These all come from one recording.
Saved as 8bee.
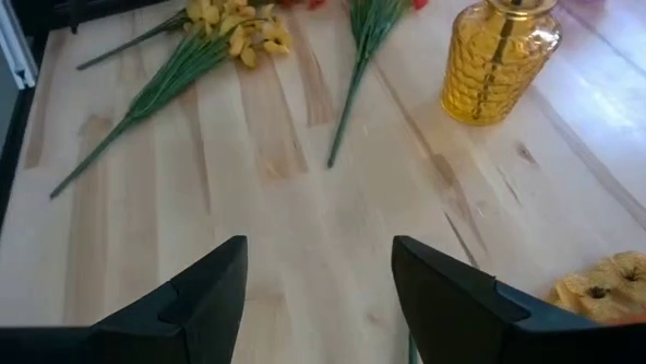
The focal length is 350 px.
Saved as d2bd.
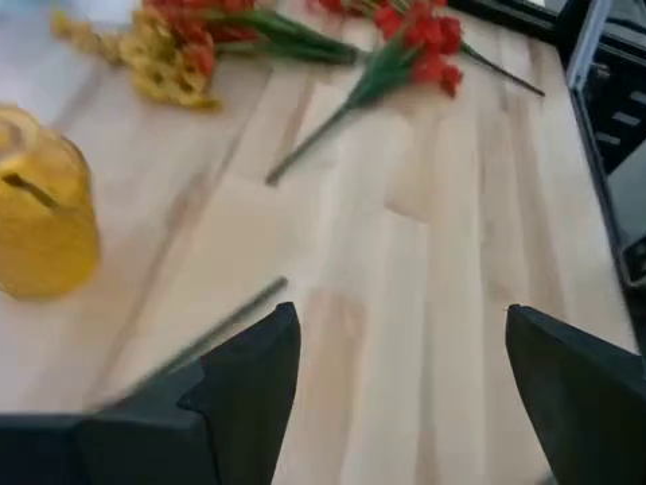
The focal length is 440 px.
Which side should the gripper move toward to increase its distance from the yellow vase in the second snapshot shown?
Right

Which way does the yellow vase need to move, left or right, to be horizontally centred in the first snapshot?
Left

